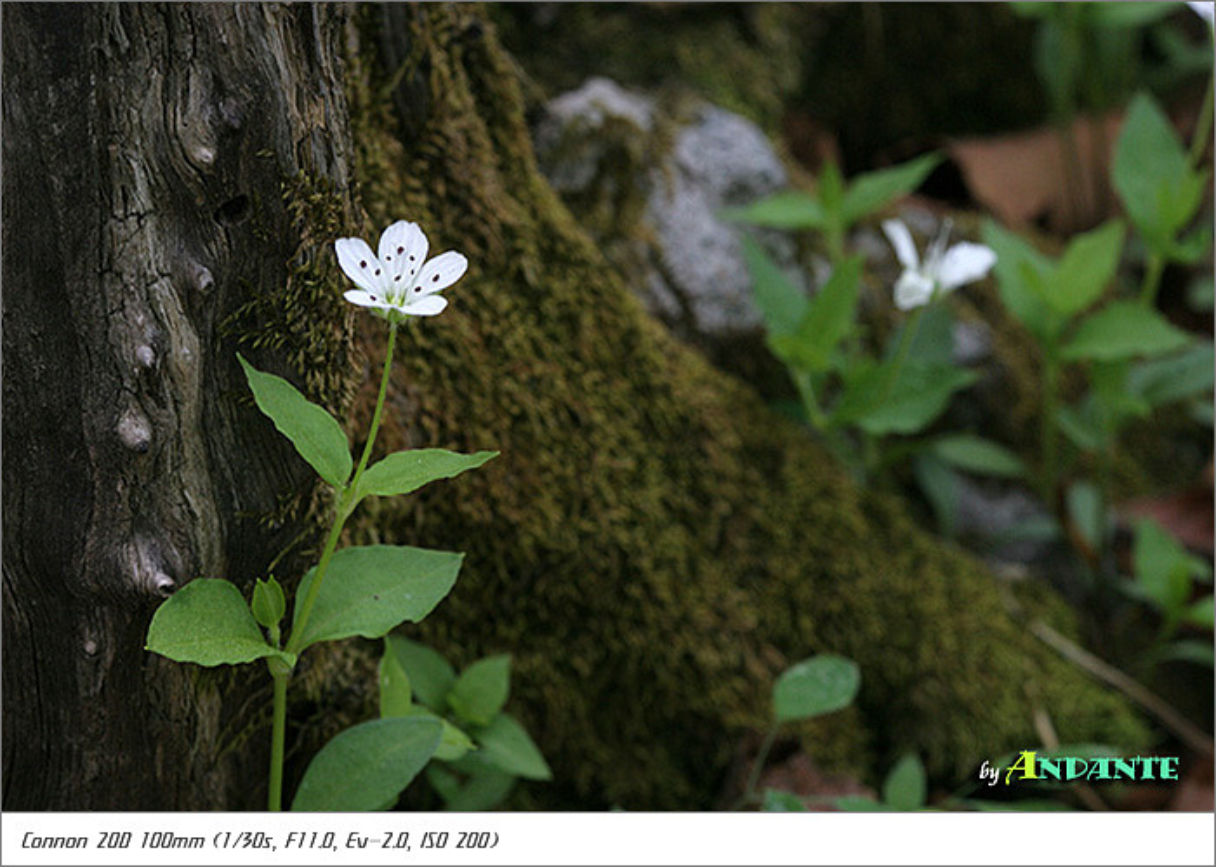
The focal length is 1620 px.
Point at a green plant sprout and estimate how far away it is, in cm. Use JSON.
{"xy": [346, 570], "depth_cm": 22.9}
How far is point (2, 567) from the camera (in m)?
0.228
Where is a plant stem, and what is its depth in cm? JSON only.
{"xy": [313, 591], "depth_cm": 22.2}
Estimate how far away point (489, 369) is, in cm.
27.8
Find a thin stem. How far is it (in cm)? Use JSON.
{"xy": [346, 501], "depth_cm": 21.8}
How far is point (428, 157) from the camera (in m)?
0.271
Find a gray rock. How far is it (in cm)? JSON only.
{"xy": [667, 200], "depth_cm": 35.2}
